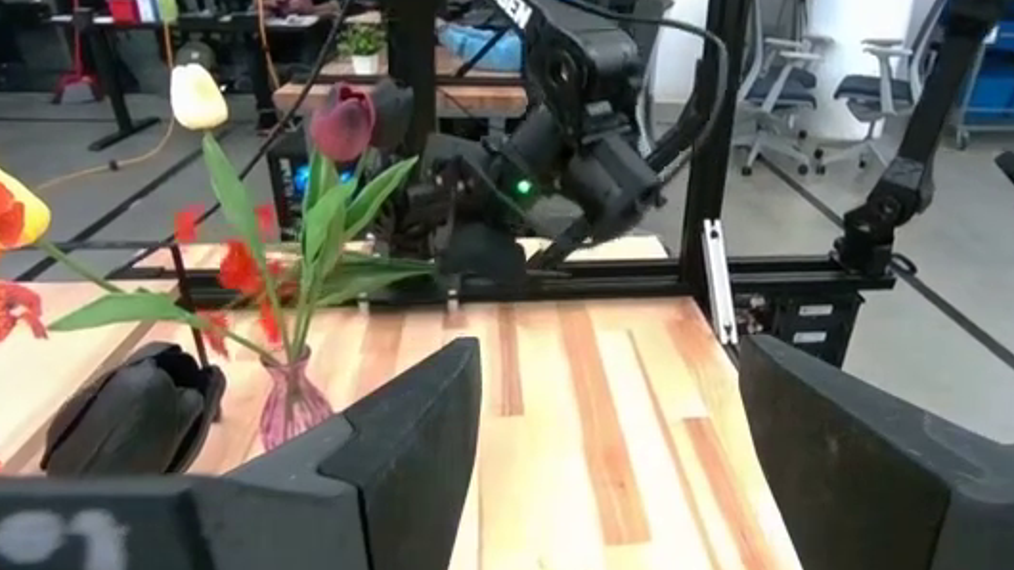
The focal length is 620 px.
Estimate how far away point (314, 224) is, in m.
0.422
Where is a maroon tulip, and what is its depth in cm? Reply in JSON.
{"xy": [341, 123], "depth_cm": 38.2}
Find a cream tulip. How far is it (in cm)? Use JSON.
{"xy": [198, 98], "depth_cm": 43.9}
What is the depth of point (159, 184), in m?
3.303
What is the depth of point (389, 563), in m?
0.064
